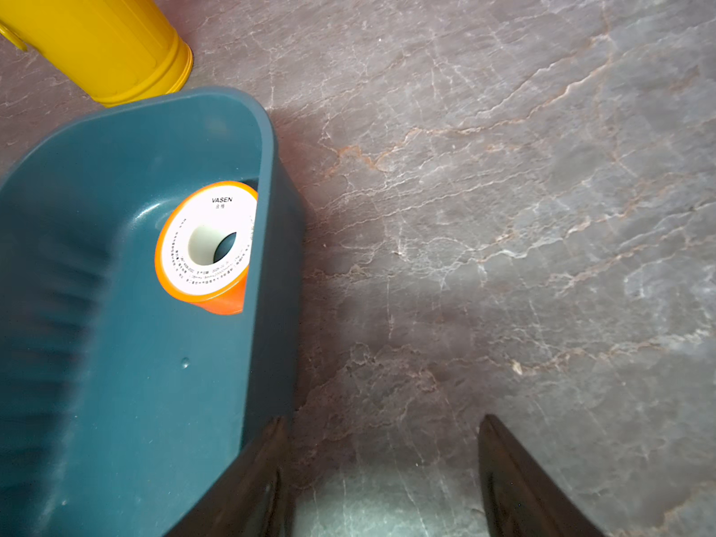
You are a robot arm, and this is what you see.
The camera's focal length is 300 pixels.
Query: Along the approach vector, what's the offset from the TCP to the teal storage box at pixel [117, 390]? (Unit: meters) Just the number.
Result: 0.062
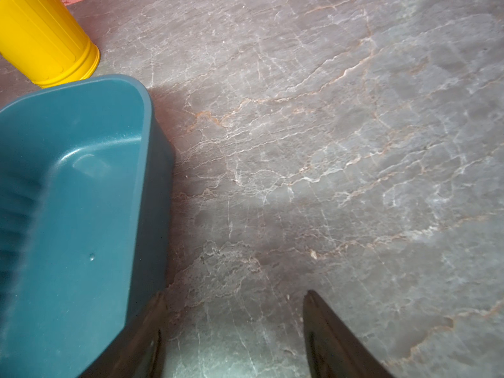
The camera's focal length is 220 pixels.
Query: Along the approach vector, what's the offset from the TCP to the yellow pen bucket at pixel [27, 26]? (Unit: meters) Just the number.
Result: 0.202
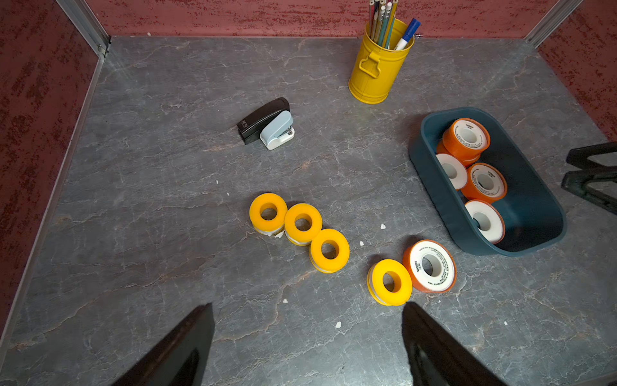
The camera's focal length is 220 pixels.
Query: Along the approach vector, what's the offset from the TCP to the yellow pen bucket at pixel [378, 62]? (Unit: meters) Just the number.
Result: 0.382
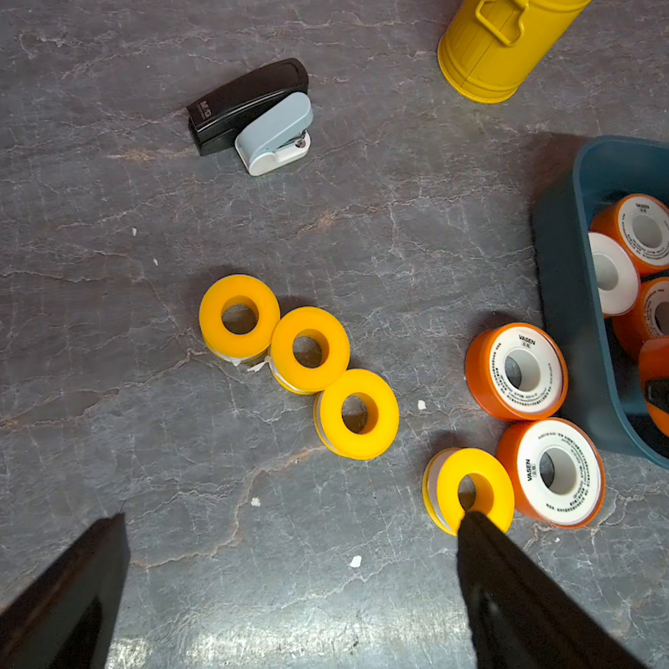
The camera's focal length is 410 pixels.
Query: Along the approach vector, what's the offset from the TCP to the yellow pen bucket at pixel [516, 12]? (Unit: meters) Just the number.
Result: 0.328
